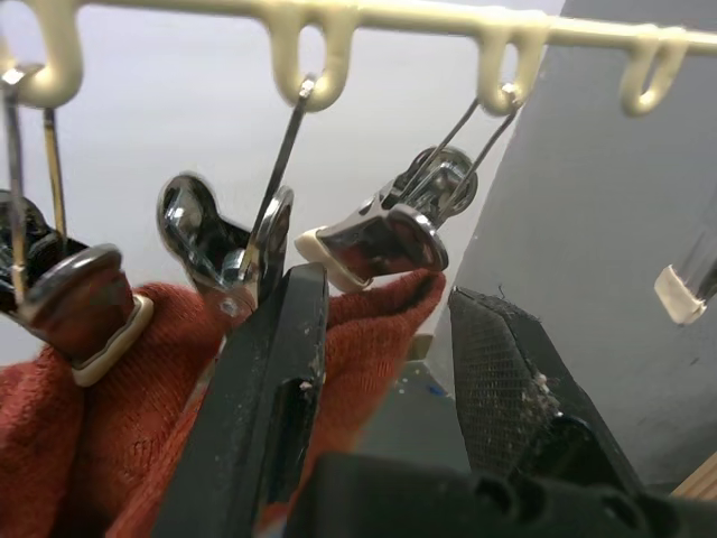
### Using depth, how far is the spot at (x=276, y=337) from the spot at (x=555, y=373) in centimeters? Number only.
4.5

### Find the depth of the spot at (x=555, y=373). In centimeters, please. Number only.
6.9

### What is the direct line distance between the spot at (x=247, y=382) and the spot at (x=291, y=391) in centimeters? Number only.
0.7

### For this image, determine the depth of the spot at (x=661, y=504). In centimeters, please. Number only.
5.1

